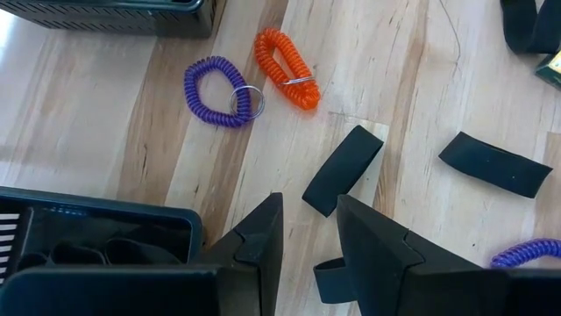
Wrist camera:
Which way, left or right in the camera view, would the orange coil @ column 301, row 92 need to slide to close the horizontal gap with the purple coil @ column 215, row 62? left
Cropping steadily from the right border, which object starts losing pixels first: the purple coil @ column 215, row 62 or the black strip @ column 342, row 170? the black strip
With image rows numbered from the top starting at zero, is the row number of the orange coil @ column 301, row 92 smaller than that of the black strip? yes
